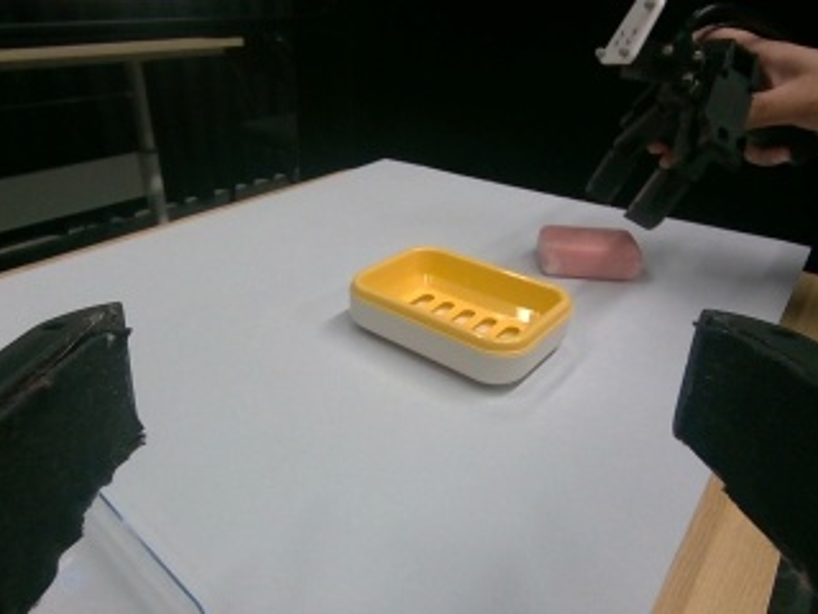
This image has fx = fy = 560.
Is the soap's width under 3 inches? Return a boolean.
true

what is distance of the soap to the camera
Answer in inches.
The range from the camera to the soap is 18 inches.

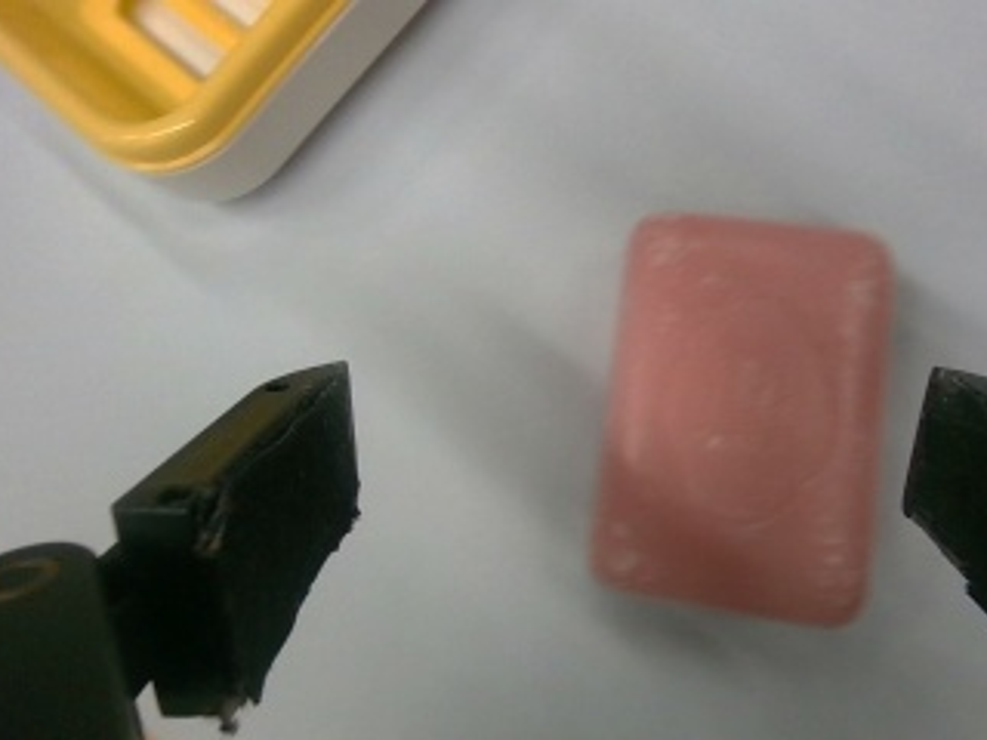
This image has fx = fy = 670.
what is distance of the soap to the camera
Answer in inches.
The range from the camera to the soap is 5 inches.

